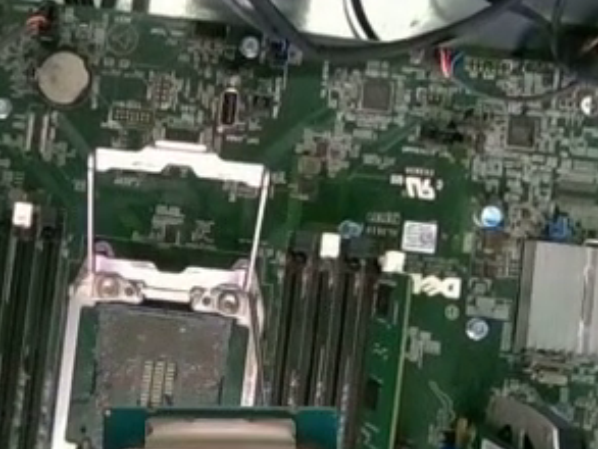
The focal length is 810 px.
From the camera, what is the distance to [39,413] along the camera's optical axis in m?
0.305

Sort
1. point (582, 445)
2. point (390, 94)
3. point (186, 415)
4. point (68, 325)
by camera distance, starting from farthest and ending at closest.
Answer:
point (390, 94), point (68, 325), point (582, 445), point (186, 415)

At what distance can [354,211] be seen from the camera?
12.74 inches

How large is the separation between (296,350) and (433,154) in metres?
0.093

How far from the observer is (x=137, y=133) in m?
0.311

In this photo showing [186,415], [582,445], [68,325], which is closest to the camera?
[186,415]

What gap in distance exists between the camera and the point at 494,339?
1.087 feet

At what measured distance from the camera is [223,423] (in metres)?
0.156

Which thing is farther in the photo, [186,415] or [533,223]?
[533,223]

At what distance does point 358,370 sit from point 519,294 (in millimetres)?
70

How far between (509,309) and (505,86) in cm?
8.7

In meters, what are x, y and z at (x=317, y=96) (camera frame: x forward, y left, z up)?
(0.321, -0.007, 0.050)

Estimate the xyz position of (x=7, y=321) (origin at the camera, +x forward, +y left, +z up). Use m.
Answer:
(0.301, 0.112, -0.038)

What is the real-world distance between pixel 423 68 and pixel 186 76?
0.306 ft

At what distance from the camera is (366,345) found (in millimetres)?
315

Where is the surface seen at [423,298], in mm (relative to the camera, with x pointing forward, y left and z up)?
(327, -47, -28)

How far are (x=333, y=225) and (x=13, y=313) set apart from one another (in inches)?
5.05

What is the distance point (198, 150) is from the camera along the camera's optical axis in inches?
12.38

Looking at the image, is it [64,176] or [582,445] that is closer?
[582,445]

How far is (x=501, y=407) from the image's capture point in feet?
0.985

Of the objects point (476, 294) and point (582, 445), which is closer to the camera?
point (582, 445)

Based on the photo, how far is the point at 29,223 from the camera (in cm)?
29.0

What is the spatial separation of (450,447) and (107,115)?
184mm
